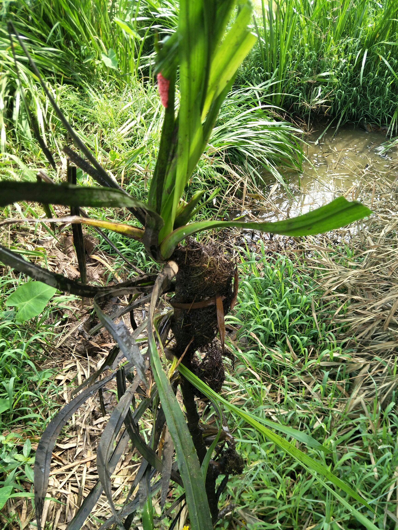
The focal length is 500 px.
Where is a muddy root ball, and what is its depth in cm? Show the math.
Position in the image: (200, 288)
Edge pixels: (188, 363), (206, 245)
Size in the image = sqrt((206 - 188)^2 + (363 - 245)^2) = 119 px
Physical size ≈ 16.8 cm
Distance from the camera = focal length * physical size / size in the image = 500 * 16.8 / 119 = 70.6 cm
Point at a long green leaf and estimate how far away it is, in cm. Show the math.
Position in the image: (286, 227)
Edge pixels: (162, 243), (370, 211)
Size in the image = sqrt((370 - 162)^2 + (243 - 211)^2) = 210 px
Physical size ≈ 23.3 cm
Distance from the camera = focal length * physical size / size in the image = 500 * 23.3 / 210 = 55.5 cm
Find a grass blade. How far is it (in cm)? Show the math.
Position in the image: (273, 436)
Edge pixels: (177, 368), (372, 508)
Size in the image = sqrt((372 - 177)^2 + (508 - 368)^2) = 240 px
Physical size ≈ 32.0 cm
Distance from the camera = focal length * physical size / size in the image = 500 * 32.0 / 240 = 66.7 cm
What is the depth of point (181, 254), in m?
0.679
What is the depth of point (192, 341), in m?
0.734
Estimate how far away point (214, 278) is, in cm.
68.9
